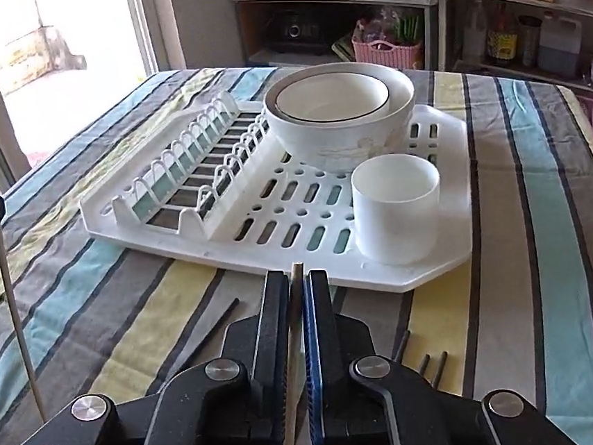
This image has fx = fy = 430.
Operator: I'd like the real length of the white cylindrical holder, please. I need it in meters. Return JSON.
Robot: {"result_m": 0.089}
Operator: Range to the white cylindrical holder (meters)? Return JSON.
Robot: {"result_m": 0.335}
Operator: I'm curious how wide the white cylindrical holder is. I need it in meters. Return JSON.
Robot: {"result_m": 0.063}
